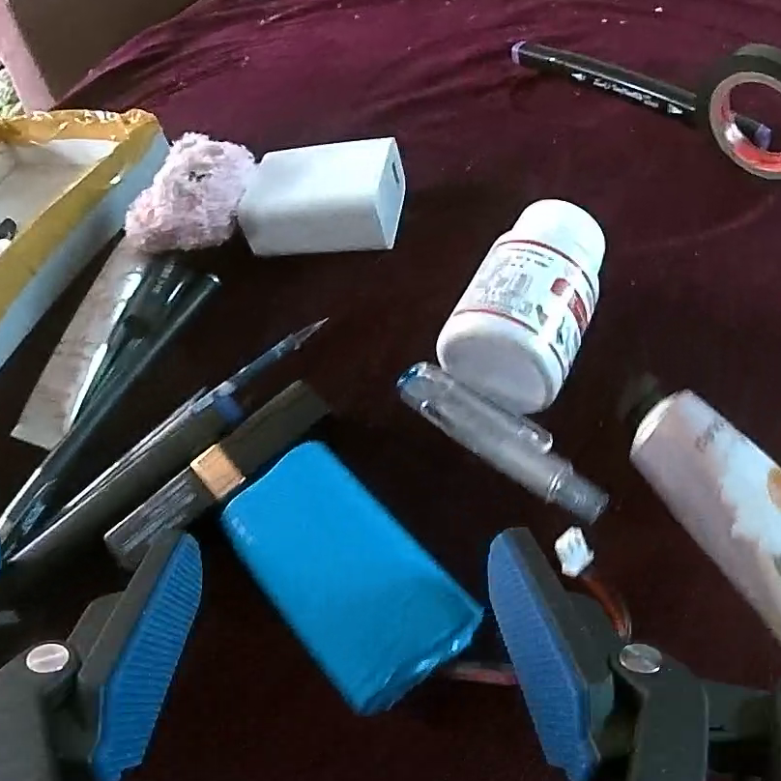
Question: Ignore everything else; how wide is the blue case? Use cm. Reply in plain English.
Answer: About 4 cm.

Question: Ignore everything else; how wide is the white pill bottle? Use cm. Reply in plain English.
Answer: About 3 cm.

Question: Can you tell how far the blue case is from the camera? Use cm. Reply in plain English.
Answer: It's 13 cm away.

